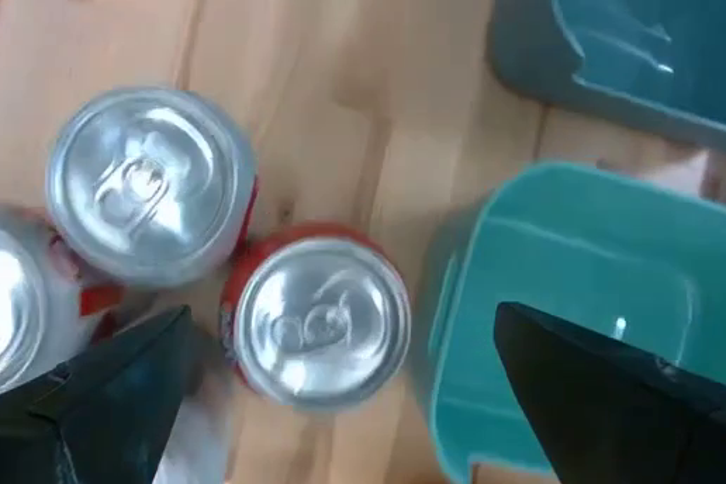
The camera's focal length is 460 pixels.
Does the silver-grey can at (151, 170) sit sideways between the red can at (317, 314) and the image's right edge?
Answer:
no
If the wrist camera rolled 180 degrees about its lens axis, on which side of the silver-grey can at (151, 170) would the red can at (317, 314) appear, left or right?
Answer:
left
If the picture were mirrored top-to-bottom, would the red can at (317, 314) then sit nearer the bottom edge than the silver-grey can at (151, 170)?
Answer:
no
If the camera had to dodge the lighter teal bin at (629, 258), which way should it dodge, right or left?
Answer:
left
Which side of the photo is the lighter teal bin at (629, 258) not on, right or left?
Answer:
left
